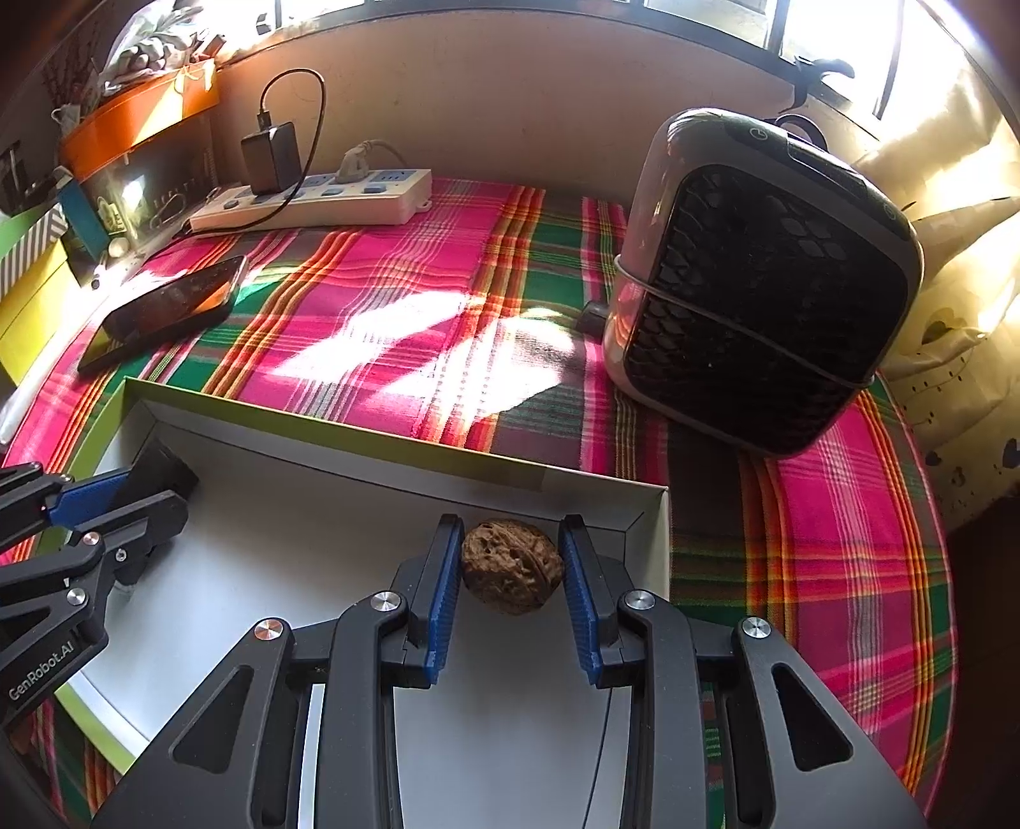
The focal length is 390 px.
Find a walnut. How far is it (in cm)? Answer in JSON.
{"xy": [511, 565], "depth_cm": 10.4}
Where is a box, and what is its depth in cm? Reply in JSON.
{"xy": [306, 513], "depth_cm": 13.2}
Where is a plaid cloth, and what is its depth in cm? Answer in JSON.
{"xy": [430, 329], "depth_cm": 19.6}
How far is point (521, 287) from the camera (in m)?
0.225
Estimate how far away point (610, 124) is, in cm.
28.4
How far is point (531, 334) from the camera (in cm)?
19.8
